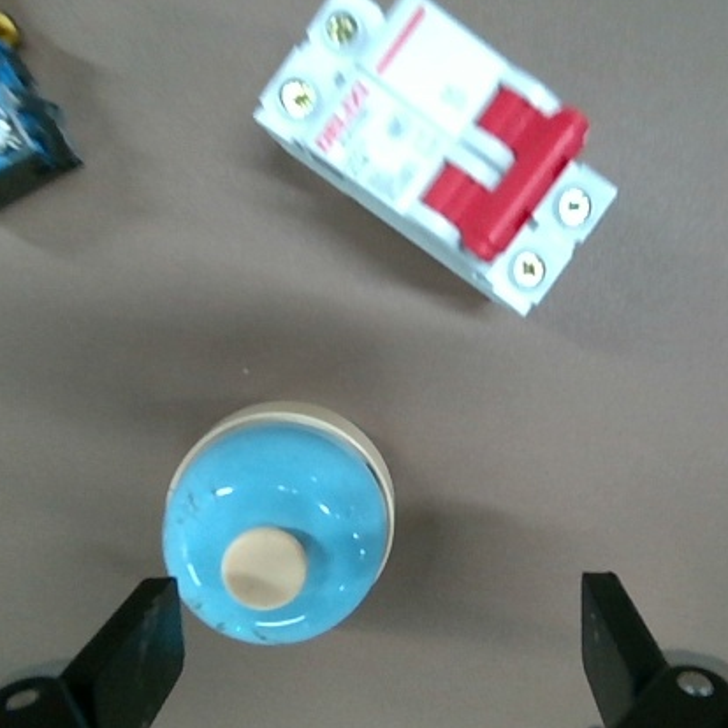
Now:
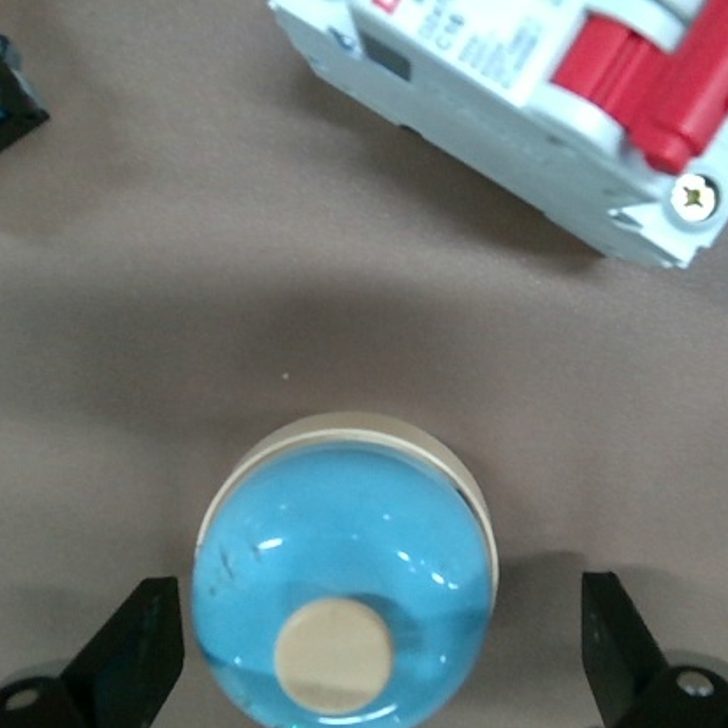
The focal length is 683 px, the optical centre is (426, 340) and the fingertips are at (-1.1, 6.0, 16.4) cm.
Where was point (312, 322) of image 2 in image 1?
[268, 332]
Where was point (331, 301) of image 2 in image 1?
[284, 317]
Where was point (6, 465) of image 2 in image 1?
[27, 428]
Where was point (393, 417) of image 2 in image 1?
[324, 407]
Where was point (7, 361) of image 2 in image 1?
[35, 348]
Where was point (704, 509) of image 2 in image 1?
[558, 492]
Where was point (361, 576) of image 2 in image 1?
[289, 516]
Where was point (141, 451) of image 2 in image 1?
[132, 420]
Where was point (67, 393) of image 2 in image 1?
[80, 375]
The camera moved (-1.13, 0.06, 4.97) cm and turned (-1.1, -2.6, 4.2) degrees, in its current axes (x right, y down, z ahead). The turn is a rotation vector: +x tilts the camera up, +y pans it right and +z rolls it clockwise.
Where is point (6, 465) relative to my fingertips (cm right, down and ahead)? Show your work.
Same point in image 1: (27, 428)
Lens distortion: small
With the camera's turn undone = (27, 428) rotated by (1.1, 2.6, -4.2) degrees = (75, 440)
Parallax in x = 75 - 6 = 69 px
Pixels from centre = 75 - 426 = -351 px
Depth = (focal length * move right - pixels from centre * move ahead) / parallax = (683 * (-1.13) - (-351) * 4.97) / 69 = (-771.79 - (-1744.47)) / 69 = 972.68 / 69 = 14.1 cm
Right of the camera = (x - centre x) * depth / focal length = (6 - 426) * 14.1 / 683 = -8.7 cm
Down from the camera = (y - centre y) * depth / focal length = (465 - 340) * 14.1 / 683 = 2.6 cm
From the fingertips = (right, down, depth) - fingertips = (-8.7, 2.6, 14.1) - (-1.1, 6.0, 16.4) = (-7.6, -3.4, -2.3) cm
Between the fingers? no
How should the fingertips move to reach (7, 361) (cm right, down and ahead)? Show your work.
Same point in image 1: (35, 348)
Lens distortion: small
With the camera's turn undone = (35, 348) rotated by (1.1, 2.6, -4.2) degrees = (76, 362)
Parallax in x = 76 - 7 = 69 px
Pixels from centre = 76 - 426 = -350 px
Depth = (focal length * move right - pixels from centre * move ahead) / parallax = (683 * (-1.13) - (-350) * 4.97) / 69 = (-771.79 - (-1739.5)) / 69 = 967.71 / 69 = 14.0 cm
Right of the camera = (x - centre x) * depth / focal length = (7 - 426) * 14.0 / 683 = -8.6 cm
Down from the camera = (y - centre y) * depth / focal length = (361 - 340) * 14.0 / 683 = 0.4 cm
From the fingertips = (right, down, depth) - fingertips = (-8.6, 0.4, 14.0) - (-1.1, 6.0, 16.4) = (-7.5, -5.6, -2.4) cm
Between the fingers? no
